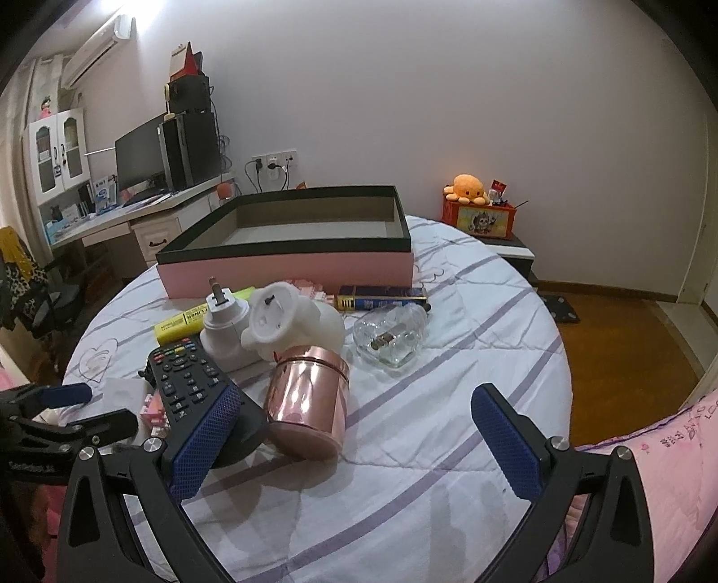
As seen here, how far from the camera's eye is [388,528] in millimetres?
98

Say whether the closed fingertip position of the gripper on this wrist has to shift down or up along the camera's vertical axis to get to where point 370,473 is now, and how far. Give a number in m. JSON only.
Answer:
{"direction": "down", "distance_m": 0.050}

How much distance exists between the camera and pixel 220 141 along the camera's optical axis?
3.855 feet

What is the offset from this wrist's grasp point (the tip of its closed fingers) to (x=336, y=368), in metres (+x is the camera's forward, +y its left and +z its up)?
(0.022, 0.010, 0.003)

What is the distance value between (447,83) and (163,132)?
132.0 centimetres

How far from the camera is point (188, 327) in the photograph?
0.20 meters

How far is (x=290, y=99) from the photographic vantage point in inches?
40.87

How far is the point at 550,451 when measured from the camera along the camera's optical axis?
0.06m

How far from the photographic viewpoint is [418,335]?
0.663 feet

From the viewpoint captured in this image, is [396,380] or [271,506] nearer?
[271,506]

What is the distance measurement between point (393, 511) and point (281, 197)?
1.491 ft

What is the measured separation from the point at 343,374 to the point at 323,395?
0.073 ft

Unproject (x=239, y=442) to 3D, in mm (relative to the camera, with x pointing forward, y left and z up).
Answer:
(100, 48, -57)

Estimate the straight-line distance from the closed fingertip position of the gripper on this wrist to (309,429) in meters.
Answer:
0.03

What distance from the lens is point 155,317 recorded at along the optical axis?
0.819 ft

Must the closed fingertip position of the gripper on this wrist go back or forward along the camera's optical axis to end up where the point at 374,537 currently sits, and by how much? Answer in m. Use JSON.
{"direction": "back", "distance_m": 0.035}

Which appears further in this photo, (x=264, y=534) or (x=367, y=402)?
(x=367, y=402)

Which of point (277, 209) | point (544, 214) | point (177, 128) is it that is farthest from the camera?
point (544, 214)

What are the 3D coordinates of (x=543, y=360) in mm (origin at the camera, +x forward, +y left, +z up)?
(177, -148, -41)

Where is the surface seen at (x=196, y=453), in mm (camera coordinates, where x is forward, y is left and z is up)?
(70, 51, -47)

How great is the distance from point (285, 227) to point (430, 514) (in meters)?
0.43

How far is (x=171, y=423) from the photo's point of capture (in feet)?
0.34

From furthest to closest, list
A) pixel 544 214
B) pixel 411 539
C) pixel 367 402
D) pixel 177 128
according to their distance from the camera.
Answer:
pixel 544 214
pixel 177 128
pixel 367 402
pixel 411 539

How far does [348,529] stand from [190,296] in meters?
0.28

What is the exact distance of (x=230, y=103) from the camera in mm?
1043

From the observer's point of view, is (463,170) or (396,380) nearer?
(396,380)

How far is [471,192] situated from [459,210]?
9.9 centimetres
